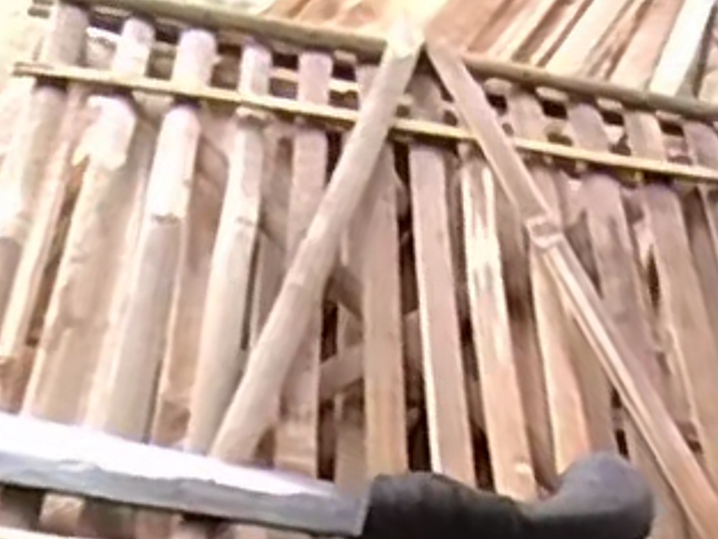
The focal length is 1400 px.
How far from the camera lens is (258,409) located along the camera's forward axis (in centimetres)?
67.3

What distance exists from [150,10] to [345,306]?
0.284 meters

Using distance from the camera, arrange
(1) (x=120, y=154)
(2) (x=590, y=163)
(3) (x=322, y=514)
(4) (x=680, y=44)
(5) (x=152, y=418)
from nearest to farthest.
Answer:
1. (3) (x=322, y=514)
2. (5) (x=152, y=418)
3. (1) (x=120, y=154)
4. (2) (x=590, y=163)
5. (4) (x=680, y=44)

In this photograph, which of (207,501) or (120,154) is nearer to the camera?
(207,501)

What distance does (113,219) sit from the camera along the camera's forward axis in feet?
2.518

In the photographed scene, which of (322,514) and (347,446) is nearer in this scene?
(322,514)

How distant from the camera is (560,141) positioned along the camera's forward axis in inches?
36.44

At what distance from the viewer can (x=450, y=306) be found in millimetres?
767

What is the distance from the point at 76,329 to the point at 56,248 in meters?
0.062

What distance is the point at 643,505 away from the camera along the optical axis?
626 mm

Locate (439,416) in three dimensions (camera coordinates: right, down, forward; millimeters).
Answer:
(41, 75, 707)

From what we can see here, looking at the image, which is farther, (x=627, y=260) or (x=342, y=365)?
(x=627, y=260)

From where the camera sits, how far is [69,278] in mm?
715

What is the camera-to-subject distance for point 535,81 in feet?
3.175

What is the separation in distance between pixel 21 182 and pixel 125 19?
19.4 cm

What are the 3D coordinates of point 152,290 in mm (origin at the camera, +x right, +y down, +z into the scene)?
(-109, 11, 737)

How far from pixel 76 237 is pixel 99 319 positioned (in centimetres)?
5.0

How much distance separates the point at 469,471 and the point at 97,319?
0.677ft

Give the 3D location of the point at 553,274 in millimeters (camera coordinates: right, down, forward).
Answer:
(111, 3, 798)

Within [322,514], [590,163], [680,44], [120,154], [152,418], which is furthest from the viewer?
[680,44]

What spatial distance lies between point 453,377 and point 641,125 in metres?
0.312

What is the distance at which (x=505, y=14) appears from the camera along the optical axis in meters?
1.151

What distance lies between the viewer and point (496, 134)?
87.7cm
